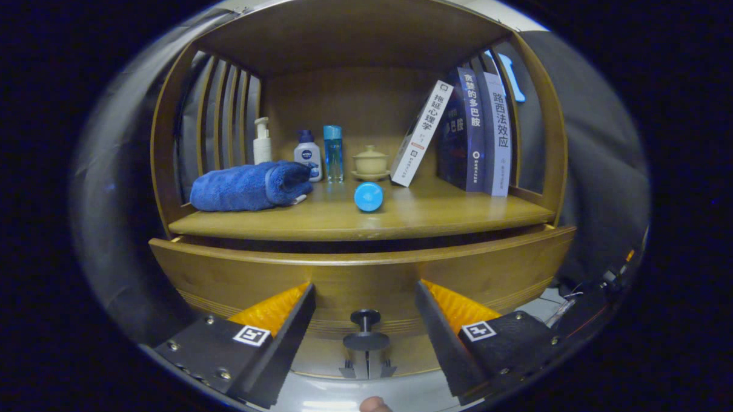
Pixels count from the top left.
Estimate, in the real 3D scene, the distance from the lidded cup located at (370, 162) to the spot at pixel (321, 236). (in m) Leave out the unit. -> 0.260
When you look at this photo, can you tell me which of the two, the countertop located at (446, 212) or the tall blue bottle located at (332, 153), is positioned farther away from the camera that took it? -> tall blue bottle
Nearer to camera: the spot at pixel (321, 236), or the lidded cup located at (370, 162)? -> spot at pixel (321, 236)
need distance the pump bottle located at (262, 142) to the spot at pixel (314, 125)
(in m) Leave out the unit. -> 0.148
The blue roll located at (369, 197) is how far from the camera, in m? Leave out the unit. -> 0.215
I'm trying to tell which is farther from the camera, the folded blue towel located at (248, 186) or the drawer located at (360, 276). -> folded blue towel
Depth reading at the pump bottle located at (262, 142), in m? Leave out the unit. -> 0.370
